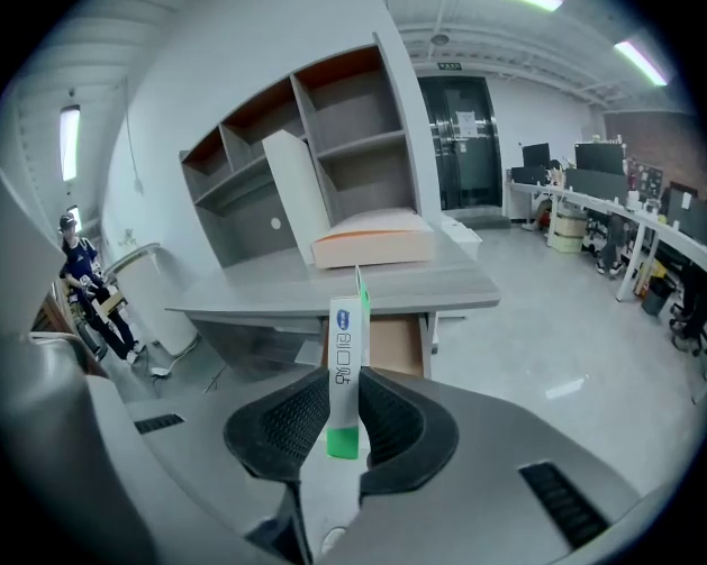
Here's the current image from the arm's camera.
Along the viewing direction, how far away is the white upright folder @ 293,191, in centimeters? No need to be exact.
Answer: 35 cm
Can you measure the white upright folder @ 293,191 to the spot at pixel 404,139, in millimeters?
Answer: 318 mm
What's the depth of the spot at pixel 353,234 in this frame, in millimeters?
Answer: 322 mm
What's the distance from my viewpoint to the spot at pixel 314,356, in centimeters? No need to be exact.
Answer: 71 cm
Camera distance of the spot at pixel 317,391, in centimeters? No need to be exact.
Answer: 9 cm
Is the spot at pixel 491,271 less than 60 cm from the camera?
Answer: no
